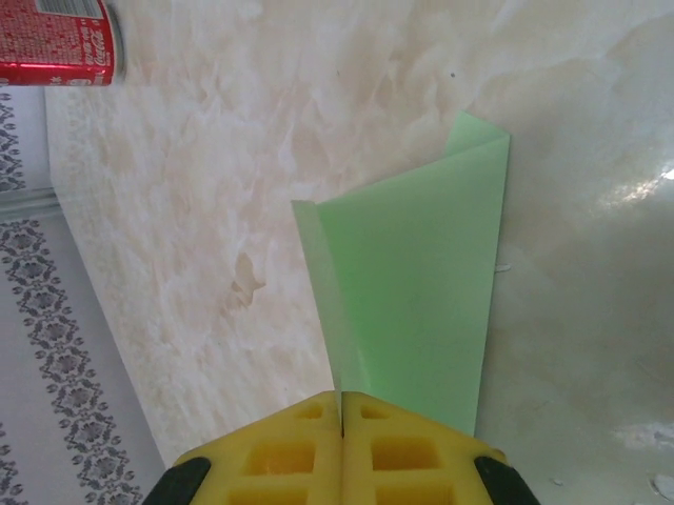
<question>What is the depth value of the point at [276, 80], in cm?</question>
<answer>about 18 cm</answer>
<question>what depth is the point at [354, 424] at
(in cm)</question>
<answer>about 7 cm</answer>
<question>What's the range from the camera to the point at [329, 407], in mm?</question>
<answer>about 81 mm</answer>
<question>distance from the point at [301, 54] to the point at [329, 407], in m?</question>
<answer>about 0.14 m</answer>
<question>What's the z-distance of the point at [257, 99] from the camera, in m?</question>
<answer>about 0.19 m</answer>
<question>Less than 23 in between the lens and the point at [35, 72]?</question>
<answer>yes</answer>
